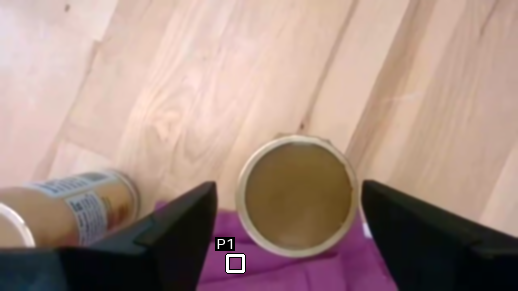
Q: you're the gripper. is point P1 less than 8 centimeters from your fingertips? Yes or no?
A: no
